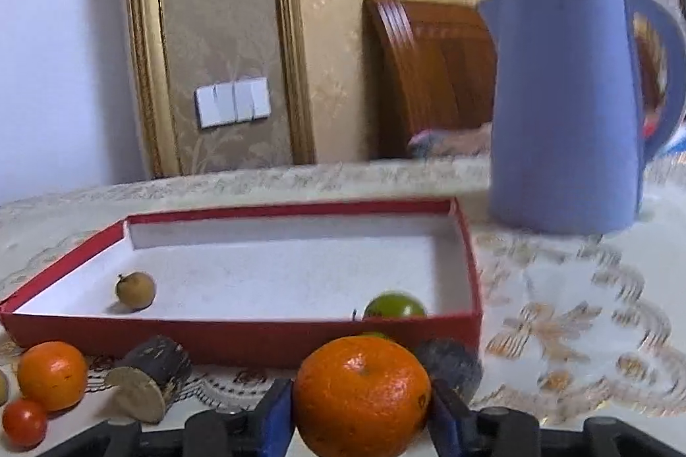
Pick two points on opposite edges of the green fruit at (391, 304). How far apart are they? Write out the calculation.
True size ≈ 3.0 cm
Edge pixels: (367, 304), (423, 304)
Apparent size = 423 - 367 = 56 px
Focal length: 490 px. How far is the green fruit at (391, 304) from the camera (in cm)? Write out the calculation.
Distance = focal length · true size / apparent size = 490 · 3.0 / 56 = 26.2 cm
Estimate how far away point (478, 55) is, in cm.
140.7
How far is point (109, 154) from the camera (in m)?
1.02
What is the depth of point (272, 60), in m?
1.10
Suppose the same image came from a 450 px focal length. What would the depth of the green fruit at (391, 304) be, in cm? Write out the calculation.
Distance = focal length · true size / apparent size = 450 · 3.0 / 56 = 24.1 cm
